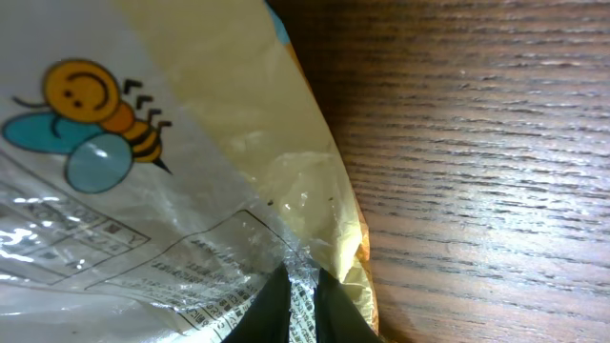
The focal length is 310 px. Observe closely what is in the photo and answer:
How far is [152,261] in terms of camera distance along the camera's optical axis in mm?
79

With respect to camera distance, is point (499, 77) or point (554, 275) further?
point (554, 275)

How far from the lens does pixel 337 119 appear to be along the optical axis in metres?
0.07

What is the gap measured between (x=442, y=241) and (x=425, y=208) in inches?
0.47

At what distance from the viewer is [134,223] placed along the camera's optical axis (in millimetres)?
71

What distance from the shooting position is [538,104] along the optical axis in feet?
0.19

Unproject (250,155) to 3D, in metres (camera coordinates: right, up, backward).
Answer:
(-0.011, 0.003, -0.066)

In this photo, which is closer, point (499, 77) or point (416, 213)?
point (499, 77)

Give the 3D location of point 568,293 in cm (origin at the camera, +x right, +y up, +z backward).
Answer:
(7.0, -3.2, -8.0)

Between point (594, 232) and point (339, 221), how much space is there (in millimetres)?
57

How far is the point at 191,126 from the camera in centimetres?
6.1

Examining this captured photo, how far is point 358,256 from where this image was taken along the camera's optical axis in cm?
8.5

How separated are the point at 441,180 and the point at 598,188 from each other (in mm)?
30

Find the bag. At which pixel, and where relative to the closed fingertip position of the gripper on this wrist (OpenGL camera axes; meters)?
[144, 191], offset (-0.034, 0.030, 0.028)

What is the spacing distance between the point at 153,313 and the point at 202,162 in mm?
64

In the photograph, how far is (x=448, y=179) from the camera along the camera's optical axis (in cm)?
6.9

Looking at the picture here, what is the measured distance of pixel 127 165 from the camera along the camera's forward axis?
63 millimetres
